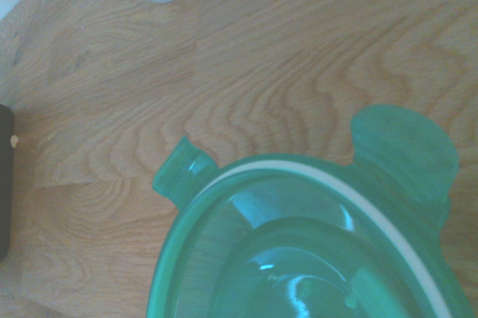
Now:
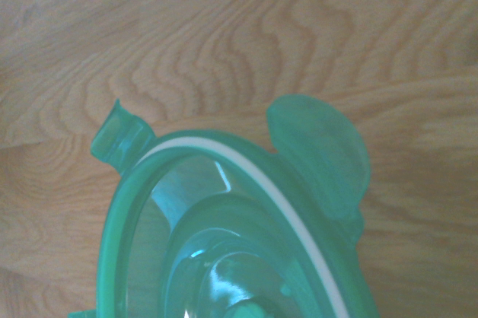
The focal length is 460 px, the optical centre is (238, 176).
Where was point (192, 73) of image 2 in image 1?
[245, 125]
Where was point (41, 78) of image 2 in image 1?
[92, 122]
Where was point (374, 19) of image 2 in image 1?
[432, 85]
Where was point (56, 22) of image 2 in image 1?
[110, 71]
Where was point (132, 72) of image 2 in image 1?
[185, 121]
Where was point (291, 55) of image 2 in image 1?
[347, 113]
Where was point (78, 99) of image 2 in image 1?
[128, 144]
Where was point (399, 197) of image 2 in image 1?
[459, 257]
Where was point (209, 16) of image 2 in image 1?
[264, 73]
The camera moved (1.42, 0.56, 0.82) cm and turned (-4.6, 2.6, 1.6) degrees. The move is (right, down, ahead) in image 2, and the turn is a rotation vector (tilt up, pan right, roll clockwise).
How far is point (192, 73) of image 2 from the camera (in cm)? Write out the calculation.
Match in image 1: (245, 125)
Lens distortion: small
Corrected for the turn = (245, 125) rotated by (4.6, -2.6, -1.6) degrees = (222, 87)
Parallax in x = 222 - 192 = 30 px
Pixels from centre = 222 - 238 = -16 px
Depth = (focal length · move right - pixels from centre · move ahead) / parallax = (460 · 1.42 - (-16) · 0.82) / 30 = (653.2 - (-13.12)) / 30 = 666.32 / 30 = 22.2 cm
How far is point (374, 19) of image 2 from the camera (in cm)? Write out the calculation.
Match in image 1: (432, 85)
Lens distortion: small
Corrected for the turn = (432, 85) rotated by (4.6, -2.6, -1.6) degrees = (408, 43)
Parallax in x = 408 - 374 = 34 px
Pixels from centre = 408 - 238 = 170 px
Depth = (focal length · move right - pixels from centre · move ahead) / parallax = (460 · 1.42 - 170 · 0.82) / 34 = (653.2 - 139.4) / 34 = 513.8 / 34 = 15.1 cm
